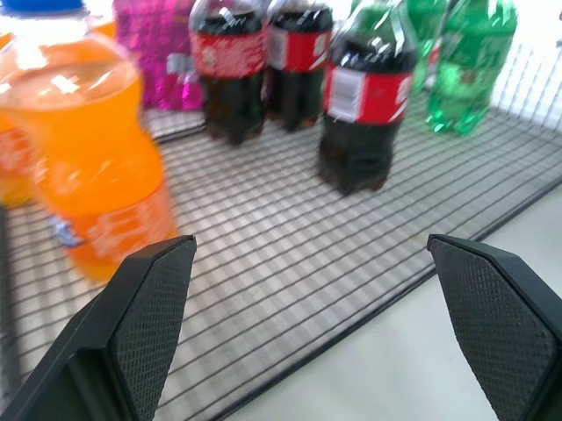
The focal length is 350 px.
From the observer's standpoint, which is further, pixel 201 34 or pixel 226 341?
pixel 201 34

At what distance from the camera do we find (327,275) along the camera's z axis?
23.0cm

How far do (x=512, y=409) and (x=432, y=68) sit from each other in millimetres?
407

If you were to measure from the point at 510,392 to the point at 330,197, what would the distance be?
228 millimetres

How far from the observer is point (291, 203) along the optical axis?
0.931 feet

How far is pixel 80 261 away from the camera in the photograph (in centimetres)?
19.4

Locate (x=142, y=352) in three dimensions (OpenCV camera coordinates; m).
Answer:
(-0.027, 0.028, 0.068)

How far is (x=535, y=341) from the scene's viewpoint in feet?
0.20

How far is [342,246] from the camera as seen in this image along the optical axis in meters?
0.25

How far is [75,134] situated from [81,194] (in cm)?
3.0

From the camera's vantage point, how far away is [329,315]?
206 millimetres

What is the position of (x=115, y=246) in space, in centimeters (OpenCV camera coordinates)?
(-9.0, 1.9, 18.7)

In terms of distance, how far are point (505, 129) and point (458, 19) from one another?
0.467 ft

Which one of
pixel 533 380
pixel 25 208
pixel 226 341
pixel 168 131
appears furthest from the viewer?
pixel 168 131

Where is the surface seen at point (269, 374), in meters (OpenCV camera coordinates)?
(-0.006, 0.085, 0.178)

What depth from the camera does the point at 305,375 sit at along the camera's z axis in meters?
0.18

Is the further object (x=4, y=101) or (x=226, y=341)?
(x=226, y=341)

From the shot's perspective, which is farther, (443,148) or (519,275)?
(443,148)

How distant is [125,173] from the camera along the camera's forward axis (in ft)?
0.57

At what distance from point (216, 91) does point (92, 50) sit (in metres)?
0.16

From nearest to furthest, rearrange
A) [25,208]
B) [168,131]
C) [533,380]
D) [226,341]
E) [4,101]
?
[533,380], [4,101], [226,341], [25,208], [168,131]

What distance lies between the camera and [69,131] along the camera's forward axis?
150 mm

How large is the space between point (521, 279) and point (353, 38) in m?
0.21
